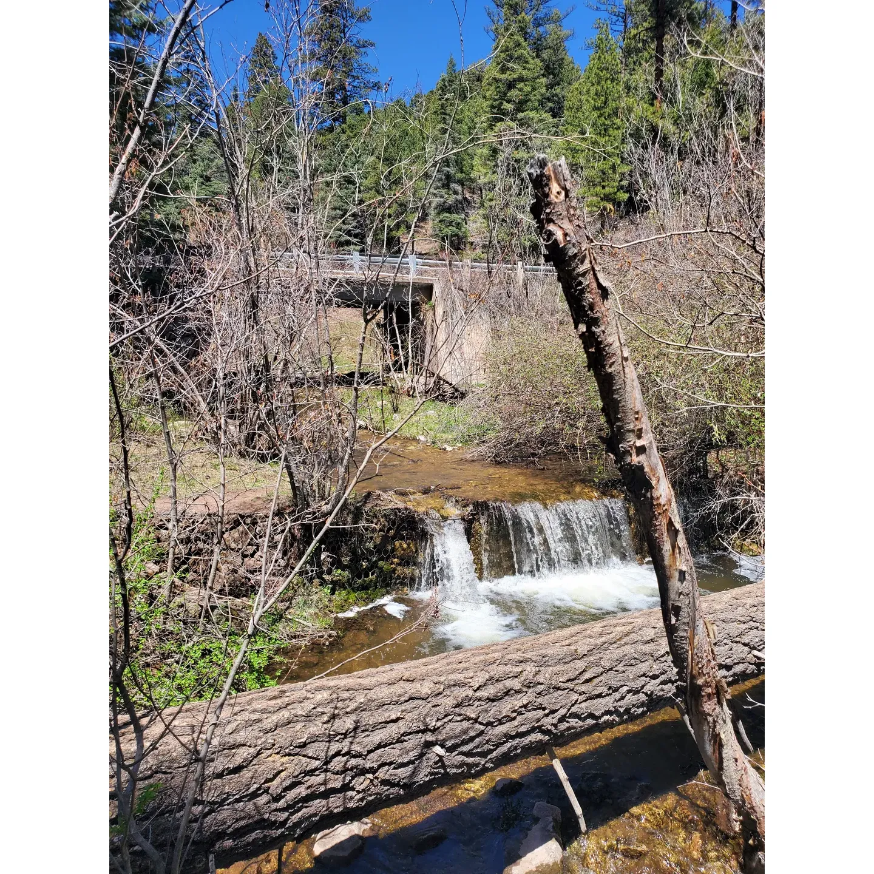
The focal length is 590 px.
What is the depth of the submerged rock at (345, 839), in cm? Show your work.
Edge pixels: (312, 847), (369, 831)
Physical size ≈ 29.8 cm
Size in pixels = √((369 - 312)² + (847 - 831)²) = 59 px
Distance from the camera = focal length · physical size / size in pixels = 590 · 29.8 / 59 = 298.0 cm
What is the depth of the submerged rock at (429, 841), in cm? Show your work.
Edge pixels: (411, 846), (446, 832)
Physical size ≈ 20.1 cm
Size in pixels = √((446 - 411)² + (846 - 832)²) = 38 px
Distance from the camera = focal length · physical size / size in pixels = 590 · 20.1 / 38 = 312.1 cm
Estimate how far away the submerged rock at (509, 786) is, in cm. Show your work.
Edge pixels: (493, 786), (521, 789)
Physical size ≈ 16.4 cm
Size in pixels = √((521 - 493)² + (789 - 786)²) = 28 px
Distance from the camera = focal length · physical size / size in pixels = 590 · 16.4 / 28 = 345.6 cm
